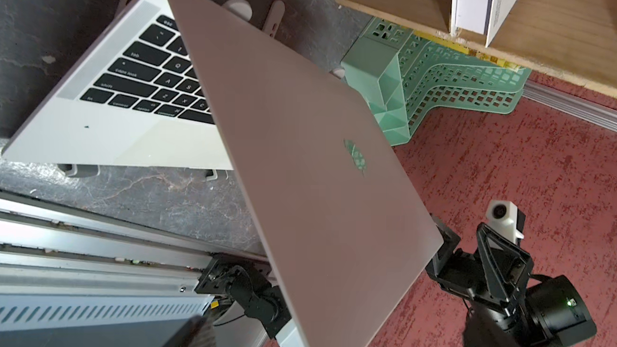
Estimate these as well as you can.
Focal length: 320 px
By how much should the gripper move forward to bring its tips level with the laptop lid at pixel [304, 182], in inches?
3.8
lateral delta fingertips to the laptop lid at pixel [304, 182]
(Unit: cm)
left: 2.0
